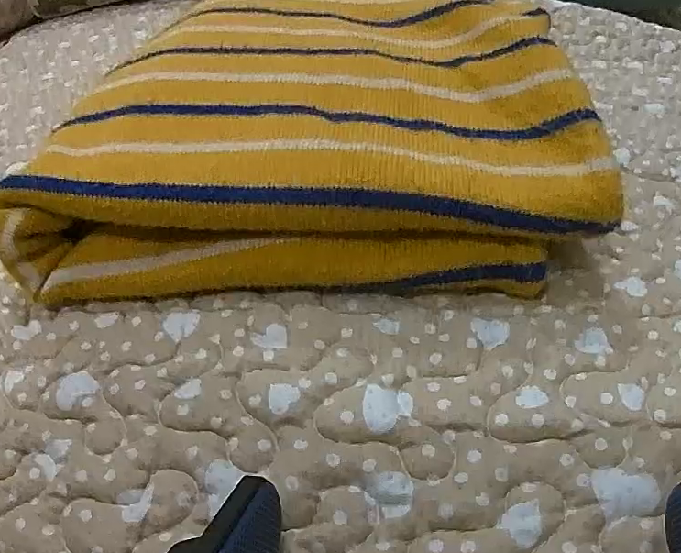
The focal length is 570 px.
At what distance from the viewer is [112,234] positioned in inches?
7.18

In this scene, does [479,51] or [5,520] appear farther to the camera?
[479,51]

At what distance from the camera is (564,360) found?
152 mm

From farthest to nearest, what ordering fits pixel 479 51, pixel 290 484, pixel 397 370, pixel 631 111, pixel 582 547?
pixel 631 111, pixel 479 51, pixel 397 370, pixel 290 484, pixel 582 547

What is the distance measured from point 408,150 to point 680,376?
0.108 m

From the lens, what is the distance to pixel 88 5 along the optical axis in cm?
61.2

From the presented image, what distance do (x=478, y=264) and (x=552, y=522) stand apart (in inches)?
3.17

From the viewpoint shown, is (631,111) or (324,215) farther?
(631,111)

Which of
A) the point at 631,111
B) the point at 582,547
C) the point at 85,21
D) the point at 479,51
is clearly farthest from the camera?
the point at 85,21

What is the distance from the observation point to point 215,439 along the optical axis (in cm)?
14.1

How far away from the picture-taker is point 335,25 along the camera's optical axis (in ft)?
0.776

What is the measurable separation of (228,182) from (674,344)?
0.482ft

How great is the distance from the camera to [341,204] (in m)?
0.162

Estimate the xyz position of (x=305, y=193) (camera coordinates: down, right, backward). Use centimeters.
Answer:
(-2.4, -1.1, -16.4)

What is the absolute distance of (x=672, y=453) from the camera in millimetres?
124

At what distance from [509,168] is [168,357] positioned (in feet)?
0.390

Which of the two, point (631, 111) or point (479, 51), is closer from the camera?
point (479, 51)

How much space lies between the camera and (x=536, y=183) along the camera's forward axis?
0.528ft

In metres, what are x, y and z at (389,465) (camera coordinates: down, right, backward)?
(0.046, 0.011, -0.133)

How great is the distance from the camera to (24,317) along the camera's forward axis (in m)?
0.187

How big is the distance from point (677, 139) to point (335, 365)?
0.746ft

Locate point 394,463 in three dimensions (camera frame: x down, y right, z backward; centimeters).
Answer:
(4.6, 1.2, -13.3)

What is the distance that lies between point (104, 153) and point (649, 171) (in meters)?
0.231
